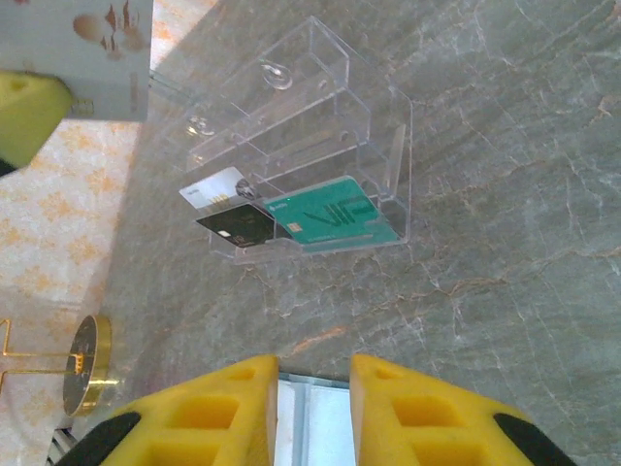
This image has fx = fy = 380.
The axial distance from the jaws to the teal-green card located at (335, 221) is 6 inches.
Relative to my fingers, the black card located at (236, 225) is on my left.
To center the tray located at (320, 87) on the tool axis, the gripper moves 0 inches to the right and 2 inches up.
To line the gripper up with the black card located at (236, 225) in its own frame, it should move 3 inches to the left and 3 inches down.
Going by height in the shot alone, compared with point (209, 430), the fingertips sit higher.
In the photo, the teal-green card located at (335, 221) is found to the right of the gripper.
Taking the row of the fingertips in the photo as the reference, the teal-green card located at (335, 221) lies above it.
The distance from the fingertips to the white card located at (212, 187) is 10 inches.
